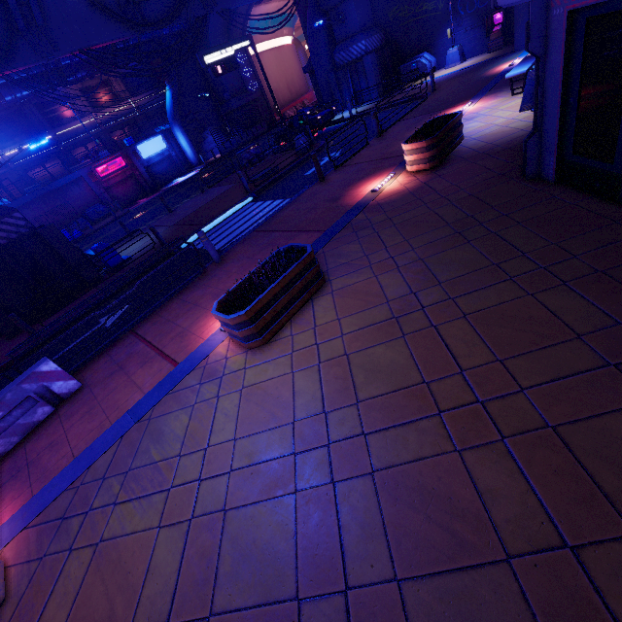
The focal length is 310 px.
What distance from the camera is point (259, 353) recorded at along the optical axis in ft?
18.1

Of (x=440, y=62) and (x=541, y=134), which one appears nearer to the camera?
(x=541, y=134)

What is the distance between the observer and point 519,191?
6.31 meters

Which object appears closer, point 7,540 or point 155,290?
point 7,540

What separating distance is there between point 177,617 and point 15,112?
47.4m

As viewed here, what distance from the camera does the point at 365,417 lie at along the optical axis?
3783mm

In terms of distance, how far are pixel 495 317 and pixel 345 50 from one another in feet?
89.4

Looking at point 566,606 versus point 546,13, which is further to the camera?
point 546,13

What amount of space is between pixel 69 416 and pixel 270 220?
7954 millimetres

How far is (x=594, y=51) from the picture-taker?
4531mm

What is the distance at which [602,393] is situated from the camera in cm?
303

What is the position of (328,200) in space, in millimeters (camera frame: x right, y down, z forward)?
(564, -3658, 10312)

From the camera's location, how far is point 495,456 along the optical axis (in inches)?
117

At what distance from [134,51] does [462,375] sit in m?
40.3

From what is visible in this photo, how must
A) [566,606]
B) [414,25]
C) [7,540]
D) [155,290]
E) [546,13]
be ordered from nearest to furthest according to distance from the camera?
[566,606] < [7,540] < [546,13] < [155,290] < [414,25]

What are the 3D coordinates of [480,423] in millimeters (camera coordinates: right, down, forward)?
(1765, 1168, 3236)

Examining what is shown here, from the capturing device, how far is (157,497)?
404 cm

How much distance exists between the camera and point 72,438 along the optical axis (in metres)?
5.70

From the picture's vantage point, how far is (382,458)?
3.34 meters

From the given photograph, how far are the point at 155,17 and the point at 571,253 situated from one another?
23.4 meters

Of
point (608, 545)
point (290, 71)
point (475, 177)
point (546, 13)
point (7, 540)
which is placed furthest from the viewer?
point (290, 71)

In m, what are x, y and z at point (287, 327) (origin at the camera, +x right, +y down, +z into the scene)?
(-0.44, 0.30, 5.80)

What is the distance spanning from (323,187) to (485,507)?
36.3 ft
